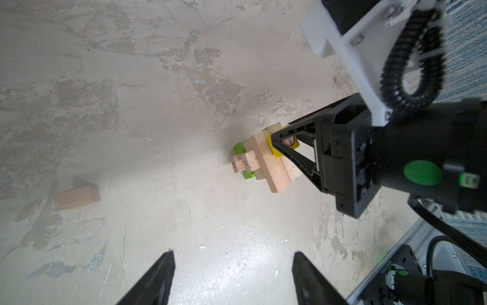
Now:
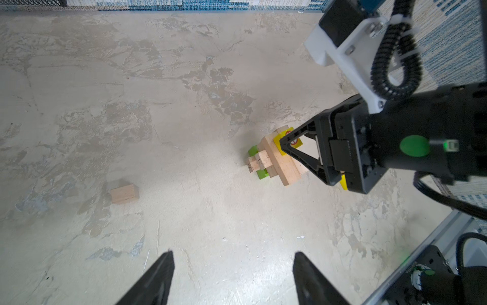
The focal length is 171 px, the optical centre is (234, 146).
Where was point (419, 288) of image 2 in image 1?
[392, 288]
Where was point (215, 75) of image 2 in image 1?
[199, 56]
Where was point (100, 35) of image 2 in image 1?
out of view
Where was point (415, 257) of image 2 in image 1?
[390, 256]
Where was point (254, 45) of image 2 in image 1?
[246, 25]
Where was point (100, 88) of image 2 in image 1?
[50, 60]
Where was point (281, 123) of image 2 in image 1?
[271, 117]
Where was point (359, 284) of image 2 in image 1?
[338, 285]
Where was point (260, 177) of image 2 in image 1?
[246, 177]
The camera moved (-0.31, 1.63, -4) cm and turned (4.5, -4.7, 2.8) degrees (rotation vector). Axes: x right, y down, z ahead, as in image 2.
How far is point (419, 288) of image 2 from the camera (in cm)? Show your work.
Match in image 1: (392, 288)
Lens distortion: small, but non-square pixels can throw off triangulation
Estimated depth ≈ 33.4 cm
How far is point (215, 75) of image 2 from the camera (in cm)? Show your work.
Match in image 1: (199, 56)
Lens distortion: small, but non-square pixels can throw off triangulation
Estimated depth ≈ 40.2 cm
